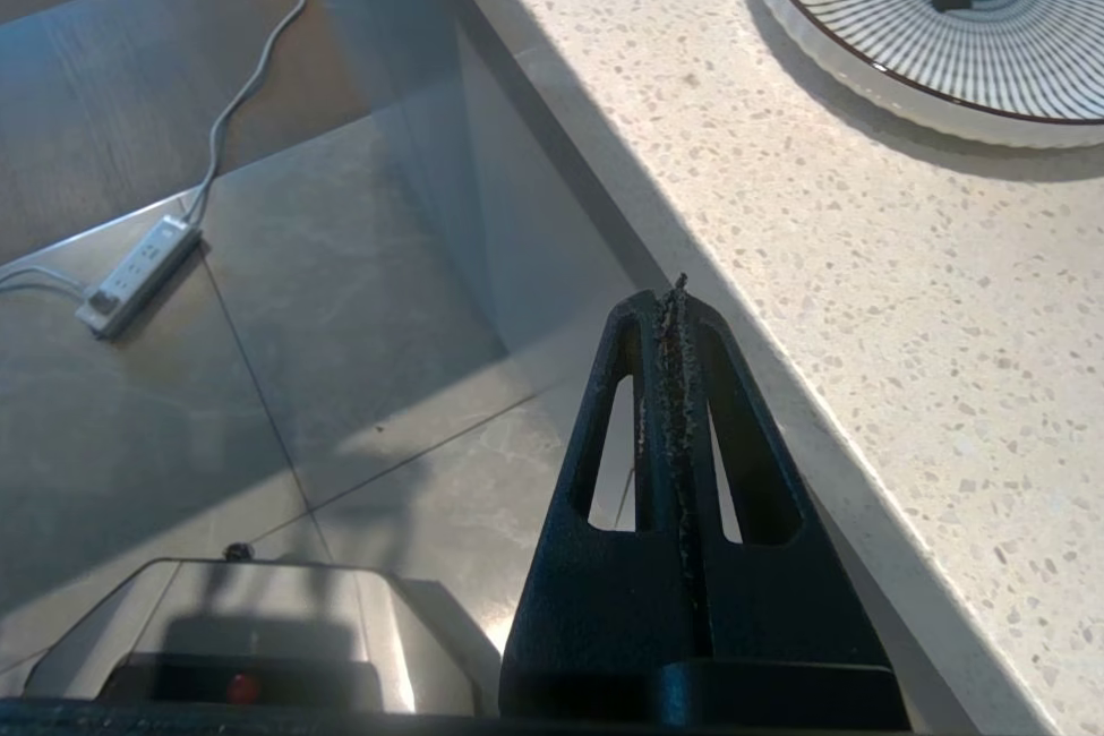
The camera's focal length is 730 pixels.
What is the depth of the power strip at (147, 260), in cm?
102.8
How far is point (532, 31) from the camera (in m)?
0.271
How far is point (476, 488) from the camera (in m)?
1.012
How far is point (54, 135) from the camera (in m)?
1.183
